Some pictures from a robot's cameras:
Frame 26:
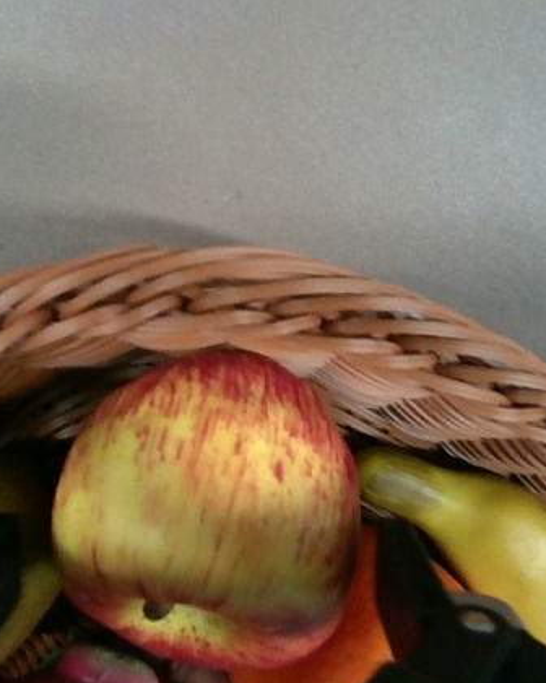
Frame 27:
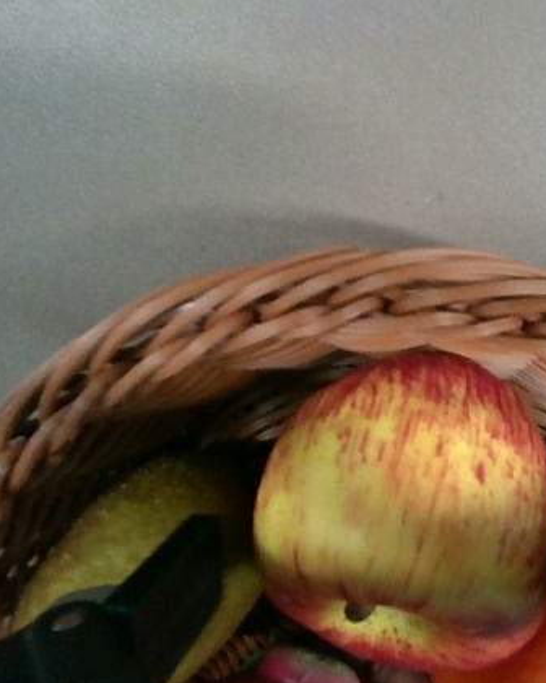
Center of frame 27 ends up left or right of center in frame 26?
Left
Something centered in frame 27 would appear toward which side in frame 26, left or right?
Left
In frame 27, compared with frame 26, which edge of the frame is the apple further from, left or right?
Left
